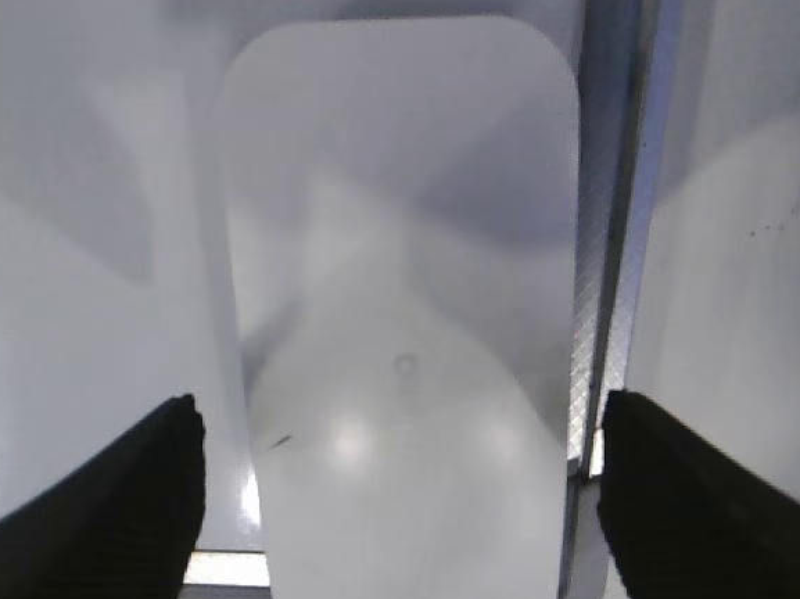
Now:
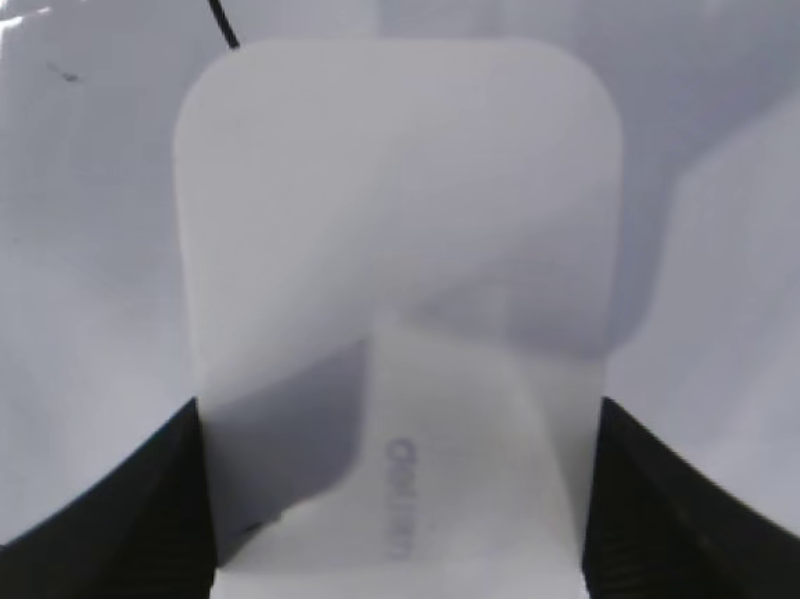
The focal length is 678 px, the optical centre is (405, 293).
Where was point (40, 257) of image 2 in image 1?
out of view
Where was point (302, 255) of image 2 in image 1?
out of view
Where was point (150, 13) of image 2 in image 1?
out of view
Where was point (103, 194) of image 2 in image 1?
out of view
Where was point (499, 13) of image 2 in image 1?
out of view
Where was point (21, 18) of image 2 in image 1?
out of view
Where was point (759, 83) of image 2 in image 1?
out of view
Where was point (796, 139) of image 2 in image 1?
out of view
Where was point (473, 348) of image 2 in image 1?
out of view
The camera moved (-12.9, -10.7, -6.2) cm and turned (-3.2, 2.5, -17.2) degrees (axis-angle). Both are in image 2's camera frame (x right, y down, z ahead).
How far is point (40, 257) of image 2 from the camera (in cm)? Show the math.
Match in image 1: out of view, so can't triangulate
Estimated depth ≈ 18.4 cm
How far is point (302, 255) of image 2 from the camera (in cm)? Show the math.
Match in image 1: out of view, so can't triangulate
Estimated depth ≈ 9.4 cm
